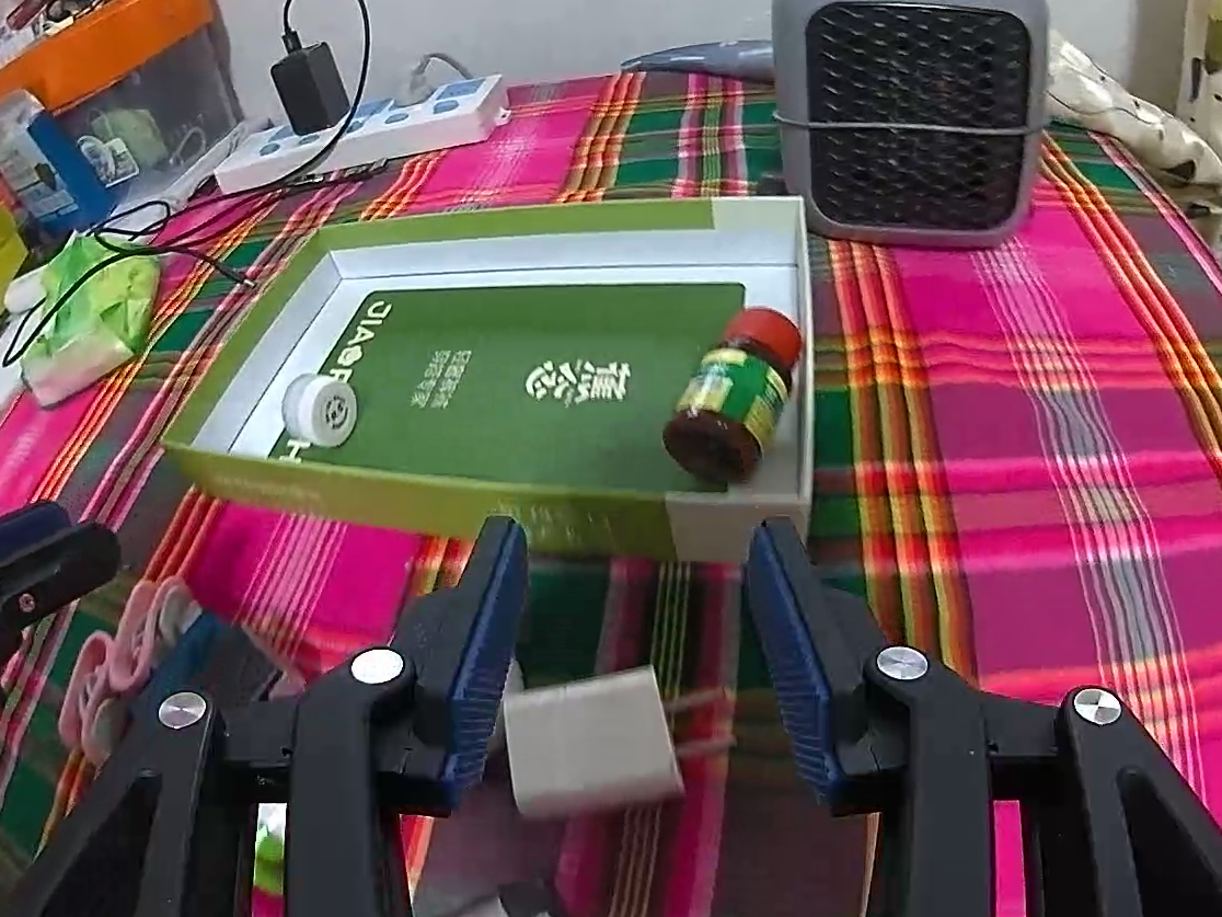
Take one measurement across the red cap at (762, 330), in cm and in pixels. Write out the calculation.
Physical size ≈ 2.5 cm
Endpoints: (735, 316), (801, 352)
Size in the image = √((801 − 735)² + (352 − 316)²) = 75 px
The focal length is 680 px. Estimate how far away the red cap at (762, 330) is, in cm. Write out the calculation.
Distance = focal length × physical size ÷ size in the image = 680 × 2.5 ÷ 75 = 22.7 cm
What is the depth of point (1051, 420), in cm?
20.4
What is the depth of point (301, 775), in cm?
5.5
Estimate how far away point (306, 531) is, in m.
0.221
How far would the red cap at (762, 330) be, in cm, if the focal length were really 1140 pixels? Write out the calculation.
Distance = focal length × physical size ÷ size in the image = 1140 × 2.5 ÷ 75 = 38.0 cm
